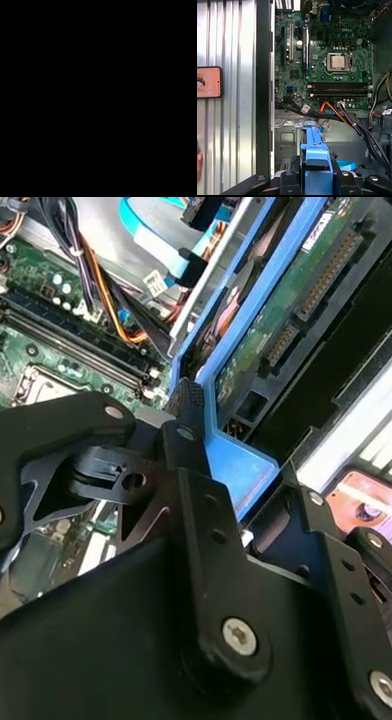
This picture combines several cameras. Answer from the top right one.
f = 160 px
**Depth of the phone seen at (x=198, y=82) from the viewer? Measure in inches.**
16.0 inches.

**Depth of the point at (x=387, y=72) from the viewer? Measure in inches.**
15.2 inches.

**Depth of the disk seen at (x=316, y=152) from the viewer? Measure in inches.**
4.8 inches.

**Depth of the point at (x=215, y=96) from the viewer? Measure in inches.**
16.0 inches.

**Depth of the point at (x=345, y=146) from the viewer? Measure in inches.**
16.1 inches.

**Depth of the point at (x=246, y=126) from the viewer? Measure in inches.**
16.3 inches.

